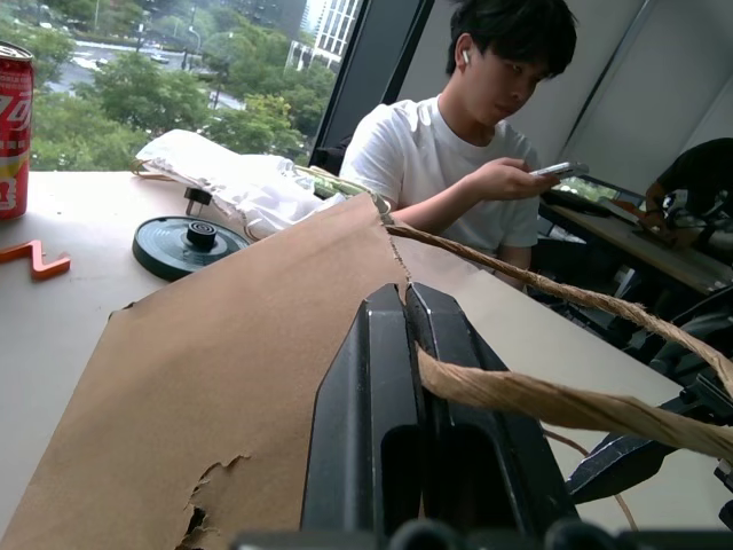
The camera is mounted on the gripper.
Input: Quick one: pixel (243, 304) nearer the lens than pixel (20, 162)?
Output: Yes.
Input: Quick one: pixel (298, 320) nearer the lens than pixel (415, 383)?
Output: No.
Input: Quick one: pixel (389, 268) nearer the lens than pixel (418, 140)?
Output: Yes.
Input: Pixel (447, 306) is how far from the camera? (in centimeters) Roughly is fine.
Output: About 8 cm.
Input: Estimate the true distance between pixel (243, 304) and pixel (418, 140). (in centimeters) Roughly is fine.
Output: About 88 cm, straight-line.
